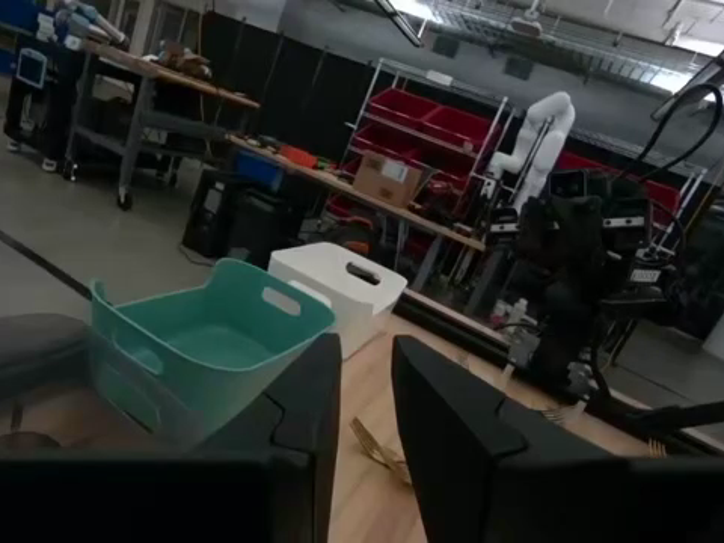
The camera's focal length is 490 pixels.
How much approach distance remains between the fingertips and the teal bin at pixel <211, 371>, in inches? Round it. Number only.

7

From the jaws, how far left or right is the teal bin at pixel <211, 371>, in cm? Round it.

9 left

